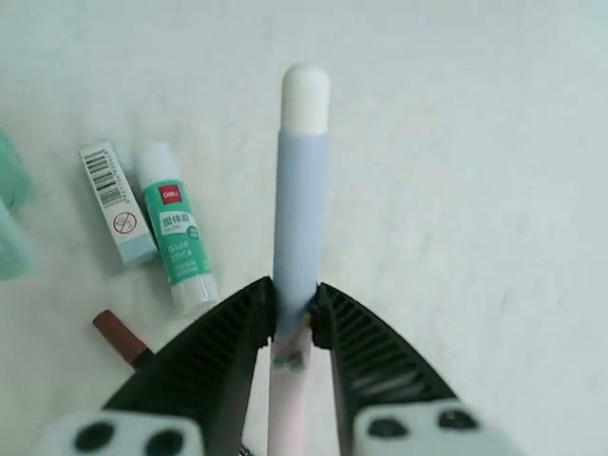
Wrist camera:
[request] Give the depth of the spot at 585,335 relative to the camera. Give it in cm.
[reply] 23.5
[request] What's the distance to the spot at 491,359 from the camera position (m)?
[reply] 0.221
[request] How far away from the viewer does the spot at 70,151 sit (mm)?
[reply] 216
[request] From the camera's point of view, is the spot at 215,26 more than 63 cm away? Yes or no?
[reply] No.
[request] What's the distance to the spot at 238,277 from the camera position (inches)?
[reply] 8.3
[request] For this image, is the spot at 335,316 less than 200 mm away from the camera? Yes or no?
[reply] Yes.
